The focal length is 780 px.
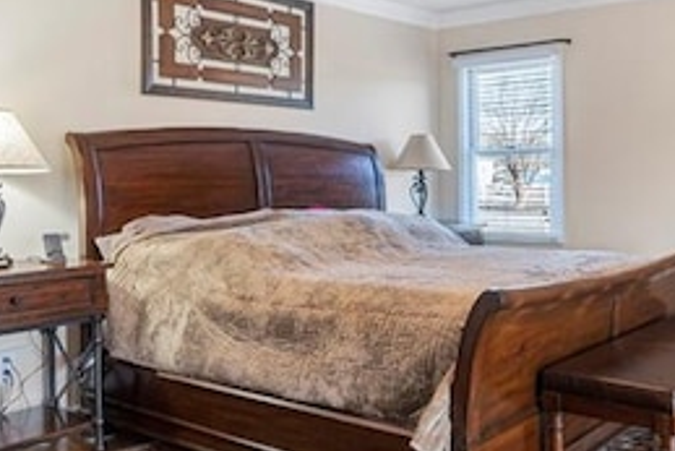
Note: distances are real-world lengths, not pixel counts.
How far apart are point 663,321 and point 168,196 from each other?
2.54 m

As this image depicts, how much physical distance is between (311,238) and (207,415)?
96cm

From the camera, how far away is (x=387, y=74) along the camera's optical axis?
5.57 meters

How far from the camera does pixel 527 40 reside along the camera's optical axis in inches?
212

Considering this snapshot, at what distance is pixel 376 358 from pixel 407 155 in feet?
9.58

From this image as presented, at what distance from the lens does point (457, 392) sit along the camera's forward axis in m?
2.31

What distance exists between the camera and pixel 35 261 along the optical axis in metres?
3.74

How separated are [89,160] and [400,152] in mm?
2334

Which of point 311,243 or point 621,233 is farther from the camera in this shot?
point 621,233

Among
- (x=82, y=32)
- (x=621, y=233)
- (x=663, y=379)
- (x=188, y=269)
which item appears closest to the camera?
(x=663, y=379)

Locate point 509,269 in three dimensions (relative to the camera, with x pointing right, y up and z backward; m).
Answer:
(0.76, -0.19, -3.34)

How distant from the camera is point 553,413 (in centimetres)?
254

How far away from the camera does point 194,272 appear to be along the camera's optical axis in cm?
344

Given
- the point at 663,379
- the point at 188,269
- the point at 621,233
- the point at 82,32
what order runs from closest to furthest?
the point at 663,379, the point at 188,269, the point at 82,32, the point at 621,233

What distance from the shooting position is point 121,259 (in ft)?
12.5

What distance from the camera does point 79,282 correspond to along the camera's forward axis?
11.6 ft

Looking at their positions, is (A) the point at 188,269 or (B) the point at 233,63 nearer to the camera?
(A) the point at 188,269

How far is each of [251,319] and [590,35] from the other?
127 inches

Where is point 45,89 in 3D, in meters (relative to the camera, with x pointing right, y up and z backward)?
(-1.33, 0.65, -3.99)

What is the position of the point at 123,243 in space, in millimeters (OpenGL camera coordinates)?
(-952, -78, -3882)

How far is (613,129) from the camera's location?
495cm

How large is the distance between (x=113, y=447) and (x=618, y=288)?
2278 mm

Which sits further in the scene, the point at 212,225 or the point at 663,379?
the point at 212,225
